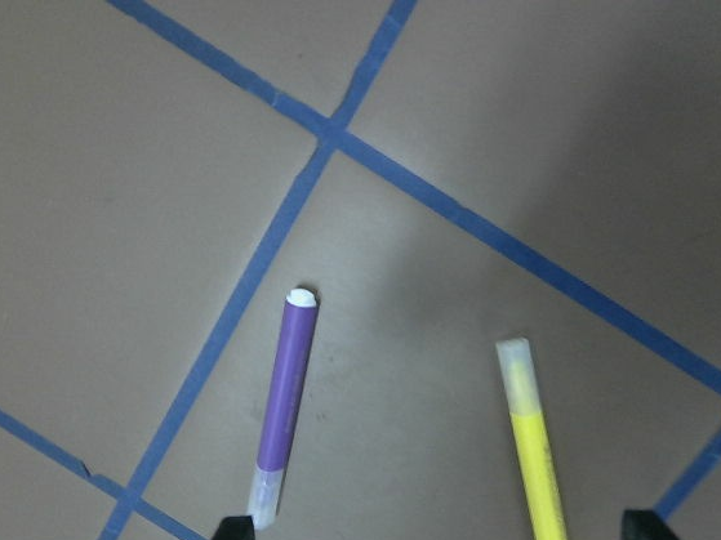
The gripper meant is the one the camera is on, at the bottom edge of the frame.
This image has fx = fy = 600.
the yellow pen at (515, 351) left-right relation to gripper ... right
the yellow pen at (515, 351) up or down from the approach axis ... up
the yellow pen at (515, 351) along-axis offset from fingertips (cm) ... 13.8
